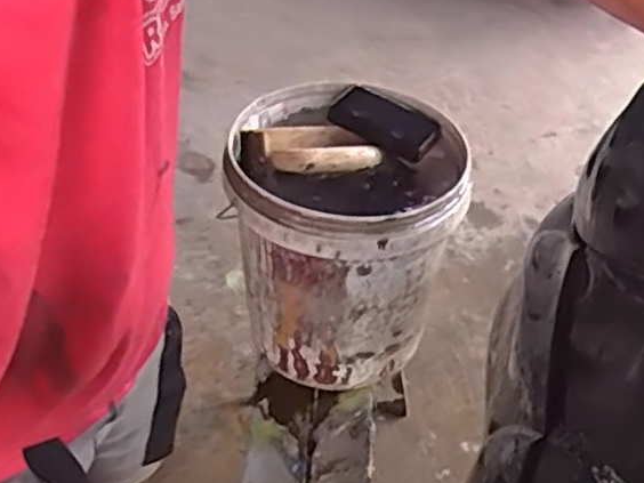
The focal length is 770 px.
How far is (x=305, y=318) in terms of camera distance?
3.214 ft

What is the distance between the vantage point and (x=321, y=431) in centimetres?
102.3

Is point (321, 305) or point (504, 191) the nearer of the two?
point (321, 305)

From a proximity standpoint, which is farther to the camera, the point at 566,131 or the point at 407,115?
the point at 566,131

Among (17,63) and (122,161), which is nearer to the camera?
(17,63)

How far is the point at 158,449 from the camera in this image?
2.295ft

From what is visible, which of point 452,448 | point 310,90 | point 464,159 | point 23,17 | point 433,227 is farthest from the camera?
point 452,448

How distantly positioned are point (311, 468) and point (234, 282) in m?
1.057

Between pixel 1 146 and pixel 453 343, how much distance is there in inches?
64.55

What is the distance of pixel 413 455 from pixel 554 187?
3.786 ft

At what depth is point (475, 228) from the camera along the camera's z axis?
2175 mm

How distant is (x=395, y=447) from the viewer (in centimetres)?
161.5

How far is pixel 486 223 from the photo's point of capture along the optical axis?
2198 millimetres

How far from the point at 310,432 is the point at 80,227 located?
720 millimetres

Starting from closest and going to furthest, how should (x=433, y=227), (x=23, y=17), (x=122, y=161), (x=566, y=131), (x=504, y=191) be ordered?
(x=23, y=17)
(x=122, y=161)
(x=433, y=227)
(x=504, y=191)
(x=566, y=131)

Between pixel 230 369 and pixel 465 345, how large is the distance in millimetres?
551

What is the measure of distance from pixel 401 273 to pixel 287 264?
138 millimetres

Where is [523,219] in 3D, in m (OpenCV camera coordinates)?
(0.593, -0.064, 2.237)

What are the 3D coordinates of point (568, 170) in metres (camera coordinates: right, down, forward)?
(0.797, -0.229, 2.456)

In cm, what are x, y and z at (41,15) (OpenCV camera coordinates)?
(-8.6, -6.9, 23.5)

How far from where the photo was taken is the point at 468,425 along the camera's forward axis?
162.8cm

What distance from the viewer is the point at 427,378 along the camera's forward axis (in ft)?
5.718

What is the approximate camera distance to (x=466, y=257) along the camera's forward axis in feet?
6.910
